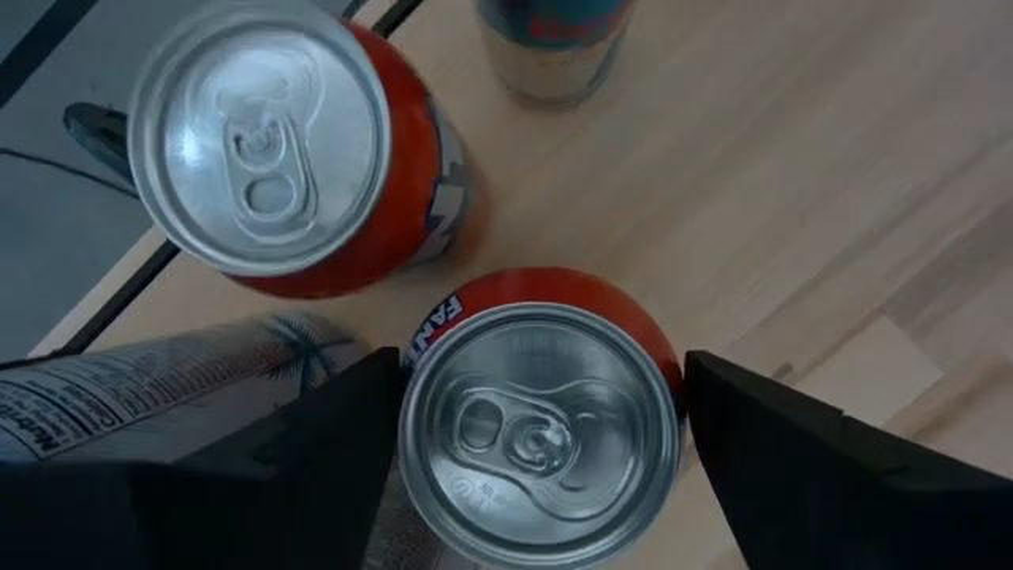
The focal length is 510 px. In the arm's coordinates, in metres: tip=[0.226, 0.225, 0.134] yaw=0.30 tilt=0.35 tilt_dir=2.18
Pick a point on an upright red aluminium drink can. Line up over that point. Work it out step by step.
Upright red aluminium drink can: pixel (538, 431)
Going straight down, the gripper lands at: (557, 379)
Error right in the image ≈ -0.003 m
Error up in the image ≈ -0.005 m
Image right, in the arm's axes = (cos(yaw), sin(yaw)) = (cos(0.30), sin(0.30)) = (0.955, 0.296)
Image up, in the arm's axes = (-sin(yaw), cos(yaw)) = (-0.296, 0.955)
Move = error right · image right + error up · image up = -0.003 · (0.955, 0.296) + (-0.005) · (-0.296, 0.955) = (-0.001, -0.006) m
New position = tip + move = (0.226, 0.225) + (-0.001, -0.006) = (0.225, 0.219) m
Length of the move = √((-0.001)² + (-0.006)²) = 0.006 m
Already lined up (within 0.02 m)? 0.006 < 0.02, so yes
